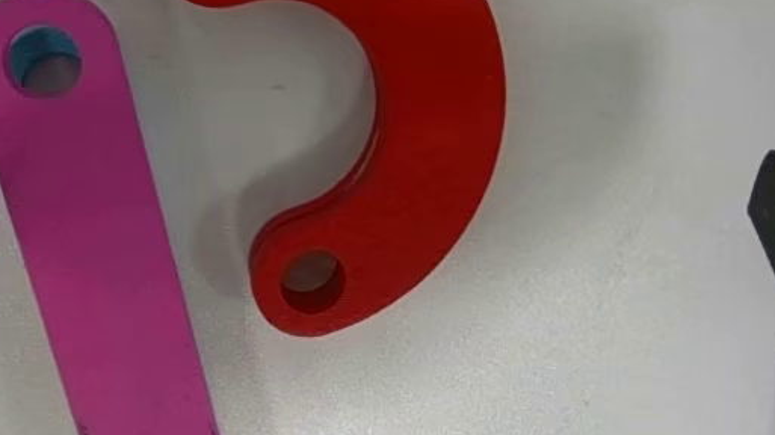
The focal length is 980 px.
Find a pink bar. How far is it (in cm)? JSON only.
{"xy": [62, 139], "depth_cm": 12.9}
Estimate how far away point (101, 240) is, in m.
0.132
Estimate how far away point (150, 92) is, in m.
0.140
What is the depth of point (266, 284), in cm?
14.5
